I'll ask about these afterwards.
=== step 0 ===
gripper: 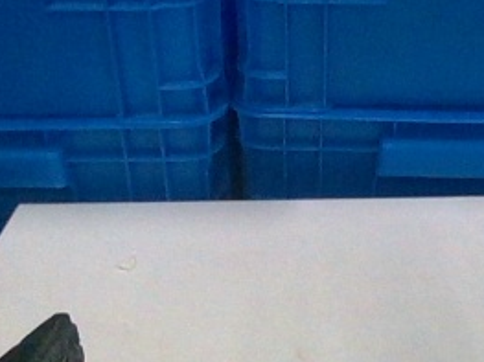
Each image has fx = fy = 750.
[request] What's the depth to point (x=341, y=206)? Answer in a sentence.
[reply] That's 512 millimetres.
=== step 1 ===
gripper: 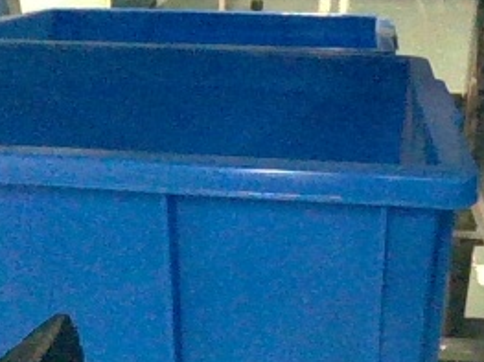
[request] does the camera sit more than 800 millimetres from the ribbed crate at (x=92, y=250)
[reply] no
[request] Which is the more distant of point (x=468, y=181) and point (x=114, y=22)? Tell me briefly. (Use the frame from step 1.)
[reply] Looks like point (x=114, y=22).
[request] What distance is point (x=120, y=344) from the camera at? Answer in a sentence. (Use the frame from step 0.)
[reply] It's roughly 415 millimetres from the lens.
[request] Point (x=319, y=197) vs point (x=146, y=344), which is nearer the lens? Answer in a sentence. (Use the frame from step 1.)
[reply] It looks like point (x=319, y=197) is nearer.
